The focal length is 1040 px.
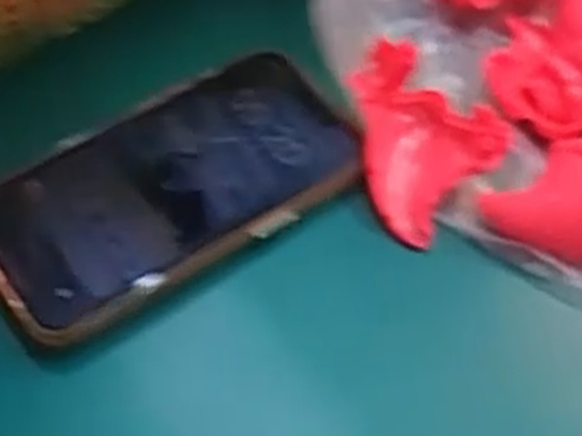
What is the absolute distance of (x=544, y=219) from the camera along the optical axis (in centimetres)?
39.0

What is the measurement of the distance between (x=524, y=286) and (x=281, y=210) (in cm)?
9.6

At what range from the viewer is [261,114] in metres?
0.411

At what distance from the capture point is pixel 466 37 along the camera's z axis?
444mm

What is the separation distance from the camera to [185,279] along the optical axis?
14.92 inches

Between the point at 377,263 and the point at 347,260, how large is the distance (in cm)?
1.2

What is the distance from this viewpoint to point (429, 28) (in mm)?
444

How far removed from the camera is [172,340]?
1.277 feet

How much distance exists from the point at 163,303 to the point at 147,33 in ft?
0.472

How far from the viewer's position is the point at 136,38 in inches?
18.35

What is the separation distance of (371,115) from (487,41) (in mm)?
68

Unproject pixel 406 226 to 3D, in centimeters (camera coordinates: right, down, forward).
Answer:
(4.5, 0.3, 40.0)

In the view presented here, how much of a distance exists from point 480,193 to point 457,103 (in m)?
0.038

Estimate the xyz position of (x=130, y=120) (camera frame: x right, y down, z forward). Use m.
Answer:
(-0.064, -0.039, 0.415)

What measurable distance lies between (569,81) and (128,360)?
0.205 m

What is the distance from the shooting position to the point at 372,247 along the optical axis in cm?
39.9

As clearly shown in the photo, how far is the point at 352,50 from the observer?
0.443 meters

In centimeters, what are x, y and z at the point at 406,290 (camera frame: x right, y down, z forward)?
(4.4, 2.7, 39.6)
